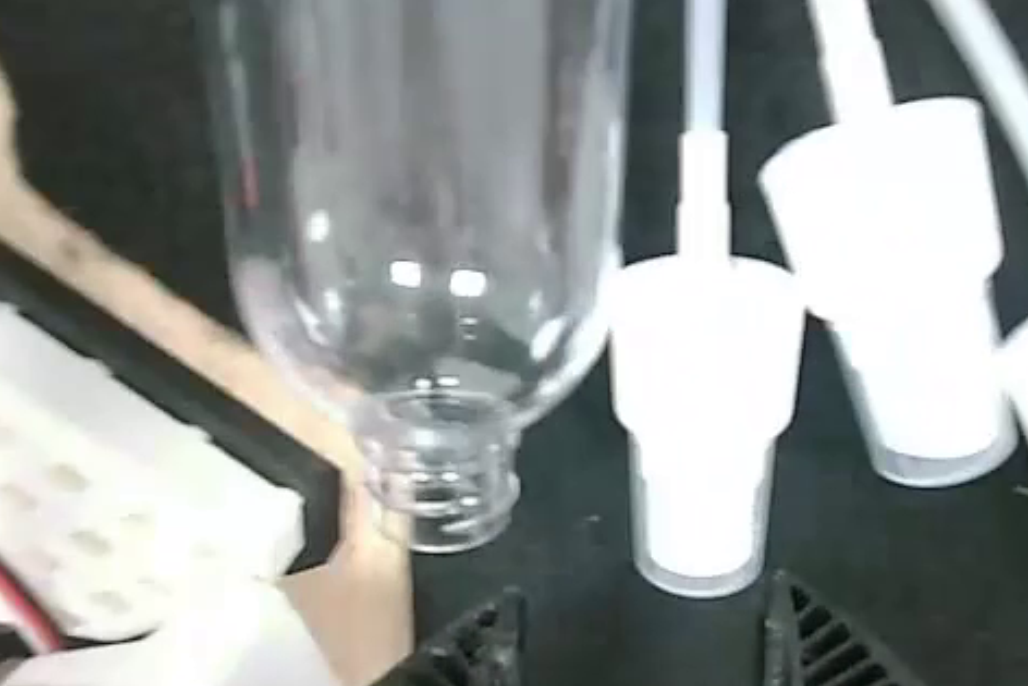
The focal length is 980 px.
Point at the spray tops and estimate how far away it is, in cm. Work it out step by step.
Location: (702, 419)
Endpoints: (616, 279), (802, 302)
Size in pixels = sqrt((802 - 616)**2 + (302 - 279)**2) = 187 px
Real size ~ 2.4 cm
Depth = focal length * real size / size in pixels = 980 * 2.4 / 187 = 12.6 cm
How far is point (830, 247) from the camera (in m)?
0.119
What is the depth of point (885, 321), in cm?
12.2
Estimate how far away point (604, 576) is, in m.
0.155
